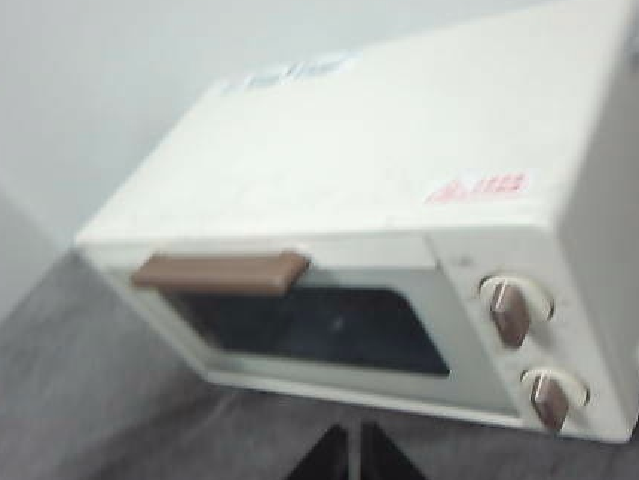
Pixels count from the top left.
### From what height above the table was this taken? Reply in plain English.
It's 389 mm up.

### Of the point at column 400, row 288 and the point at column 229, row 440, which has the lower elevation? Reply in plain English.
It's the point at column 229, row 440.

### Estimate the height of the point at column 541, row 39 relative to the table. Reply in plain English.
Its height is 200 mm.

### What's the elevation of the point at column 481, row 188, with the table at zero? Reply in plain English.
It's 202 mm up.

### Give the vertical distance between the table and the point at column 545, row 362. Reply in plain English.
Its height is 102 mm.

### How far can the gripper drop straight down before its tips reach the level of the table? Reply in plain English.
The drop is 294 mm.

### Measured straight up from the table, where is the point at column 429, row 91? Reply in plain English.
Its height is 200 mm.

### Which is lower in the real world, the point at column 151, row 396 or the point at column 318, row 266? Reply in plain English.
It's the point at column 151, row 396.

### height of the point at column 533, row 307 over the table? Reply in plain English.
Its height is 150 mm.

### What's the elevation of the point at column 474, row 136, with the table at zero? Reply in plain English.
It's 201 mm up.

